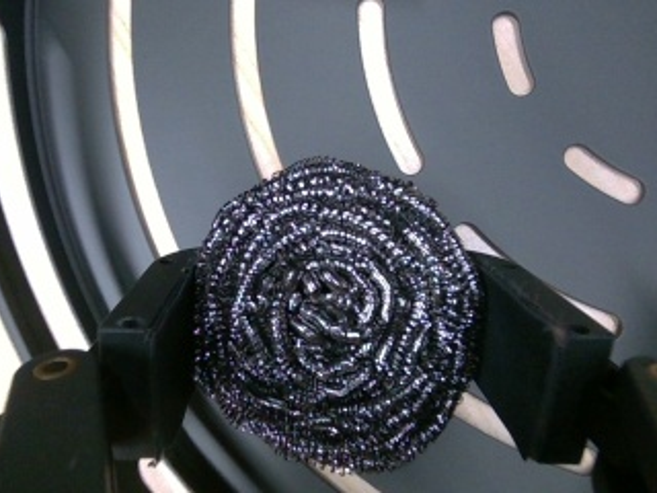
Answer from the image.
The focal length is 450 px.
Of point 87,294 and point 247,311, the one in front from the camera's view is point 247,311.
Seen from the camera, point 442,220 lies at a depth of 7.2 centimetres.
Point 101,401 appears at a camera distance of 5.8 centimetres.
As the crow flies, point 370,300 to point 247,311 is 1.9 centimetres.
From the viewpoint of this photo, point 370,300 is 6.7 centimetres away.
